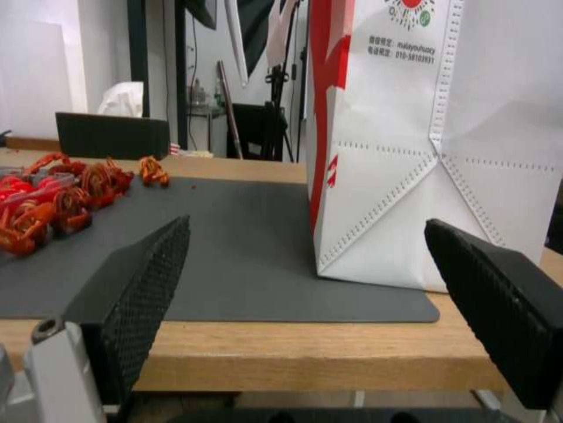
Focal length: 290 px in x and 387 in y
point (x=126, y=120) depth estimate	68.7 cm
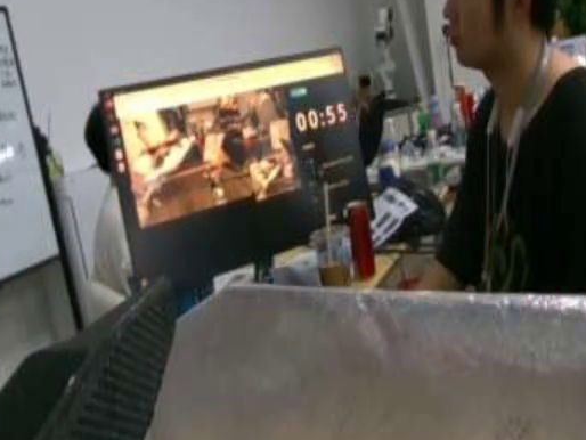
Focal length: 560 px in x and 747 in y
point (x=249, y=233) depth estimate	141.1 cm
